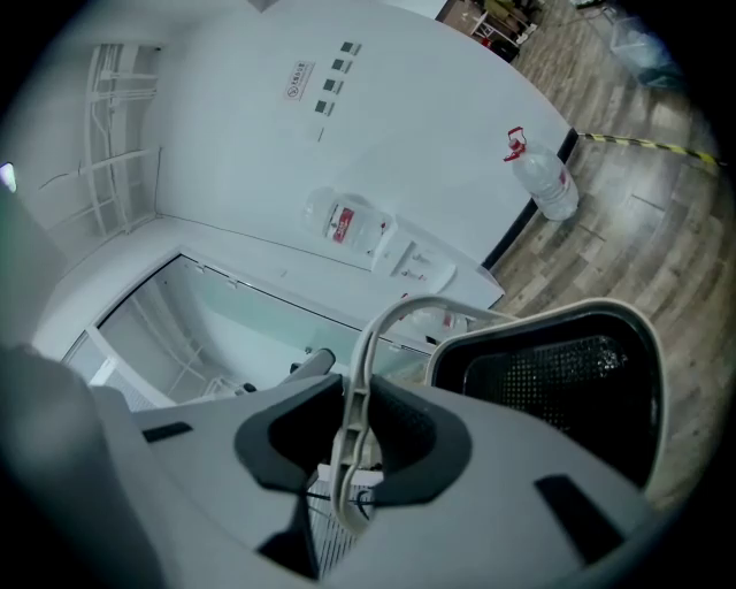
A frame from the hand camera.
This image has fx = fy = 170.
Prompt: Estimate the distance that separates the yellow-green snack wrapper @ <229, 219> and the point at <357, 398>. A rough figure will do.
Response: no yellow-green snack wrapper in view

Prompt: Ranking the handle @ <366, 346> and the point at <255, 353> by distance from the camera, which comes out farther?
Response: the point at <255, 353>

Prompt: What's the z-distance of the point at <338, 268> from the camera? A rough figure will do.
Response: 1218mm

